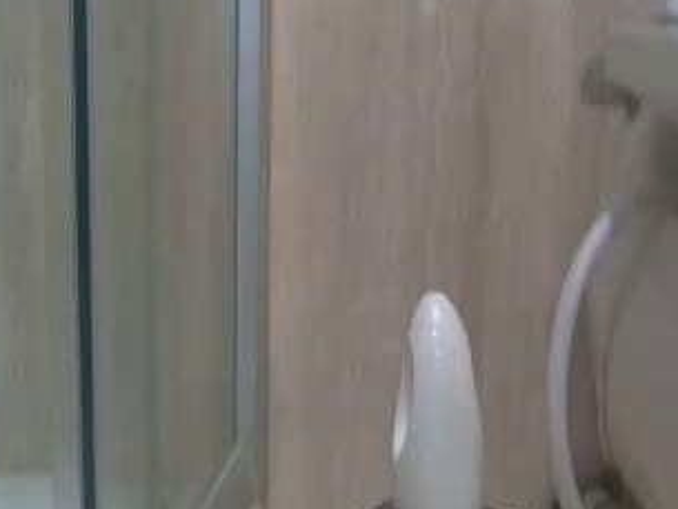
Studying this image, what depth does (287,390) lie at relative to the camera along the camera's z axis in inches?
31.15

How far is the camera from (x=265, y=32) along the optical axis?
0.765 metres

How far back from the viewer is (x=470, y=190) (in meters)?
0.761

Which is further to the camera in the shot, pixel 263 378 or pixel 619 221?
pixel 263 378

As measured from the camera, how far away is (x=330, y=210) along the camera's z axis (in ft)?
2.551

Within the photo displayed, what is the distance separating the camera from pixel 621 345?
555 mm

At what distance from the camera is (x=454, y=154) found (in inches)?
29.94

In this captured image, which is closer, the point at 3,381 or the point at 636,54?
the point at 3,381

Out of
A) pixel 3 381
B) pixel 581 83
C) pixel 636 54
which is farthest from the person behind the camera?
pixel 581 83

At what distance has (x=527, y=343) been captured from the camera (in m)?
0.763

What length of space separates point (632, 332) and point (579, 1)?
0.313 m

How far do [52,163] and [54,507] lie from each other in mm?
145

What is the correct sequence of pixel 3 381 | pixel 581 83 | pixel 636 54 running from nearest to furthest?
1. pixel 3 381
2. pixel 636 54
3. pixel 581 83

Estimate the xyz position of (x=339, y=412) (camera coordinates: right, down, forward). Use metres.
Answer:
(0.002, 0.130, 0.786)

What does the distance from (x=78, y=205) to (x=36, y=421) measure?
9.2cm

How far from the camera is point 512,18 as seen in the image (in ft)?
2.450

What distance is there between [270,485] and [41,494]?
40.9cm

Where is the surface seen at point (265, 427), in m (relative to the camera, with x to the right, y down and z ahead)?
(-0.078, 0.145, 0.800)

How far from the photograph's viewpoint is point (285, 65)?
2.551 ft

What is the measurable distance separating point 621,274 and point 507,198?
21.1 cm

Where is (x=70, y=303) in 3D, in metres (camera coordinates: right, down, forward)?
(-0.147, 0.021, 0.415)

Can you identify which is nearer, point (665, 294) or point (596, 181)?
point (665, 294)

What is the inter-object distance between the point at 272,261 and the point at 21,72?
1.344ft
